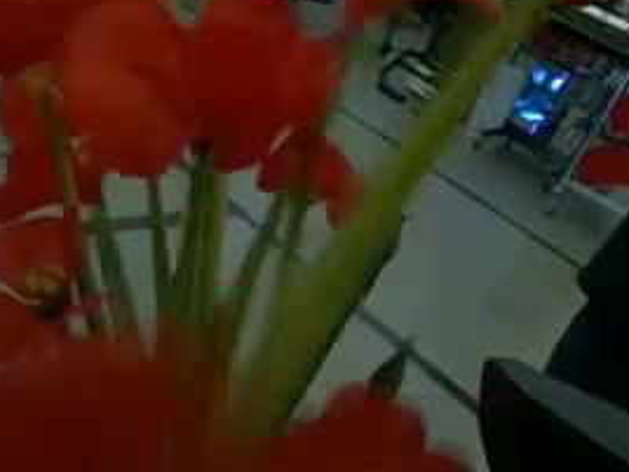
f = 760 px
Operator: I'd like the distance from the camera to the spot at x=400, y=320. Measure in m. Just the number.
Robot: 2.44
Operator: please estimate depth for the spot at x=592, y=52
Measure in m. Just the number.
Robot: 4.30
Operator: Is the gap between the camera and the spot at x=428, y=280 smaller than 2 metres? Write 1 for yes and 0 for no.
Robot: 0
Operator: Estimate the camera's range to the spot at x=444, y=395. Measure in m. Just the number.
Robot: 2.18
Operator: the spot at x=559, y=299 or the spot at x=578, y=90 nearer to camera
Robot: spot at x=559, y=299
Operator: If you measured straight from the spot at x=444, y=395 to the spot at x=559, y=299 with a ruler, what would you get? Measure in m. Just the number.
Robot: 1.19
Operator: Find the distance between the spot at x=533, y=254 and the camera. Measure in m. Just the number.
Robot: 3.49
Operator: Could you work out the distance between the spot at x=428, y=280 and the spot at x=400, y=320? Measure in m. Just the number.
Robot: 0.40
